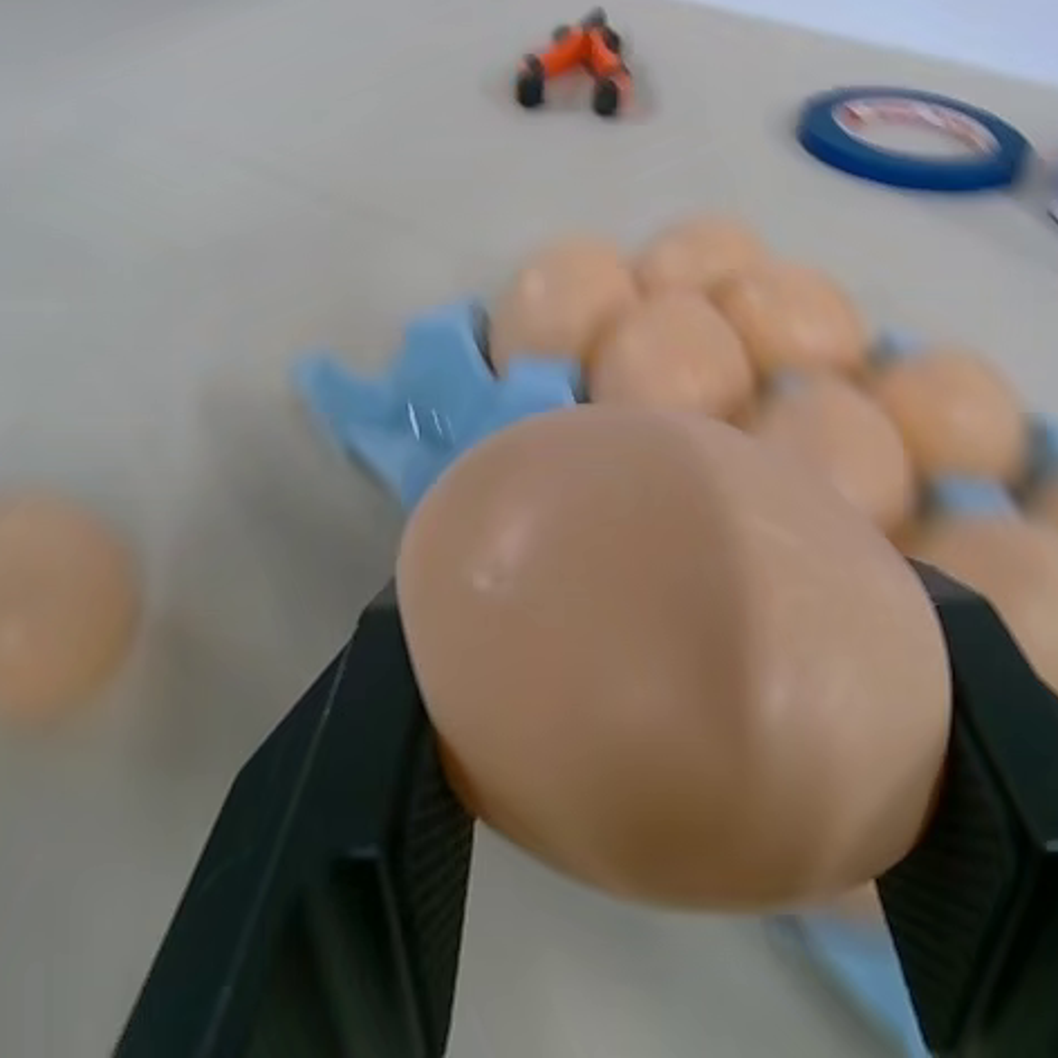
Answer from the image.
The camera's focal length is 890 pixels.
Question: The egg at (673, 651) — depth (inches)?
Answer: 2.5

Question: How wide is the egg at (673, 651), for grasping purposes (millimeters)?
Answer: 43

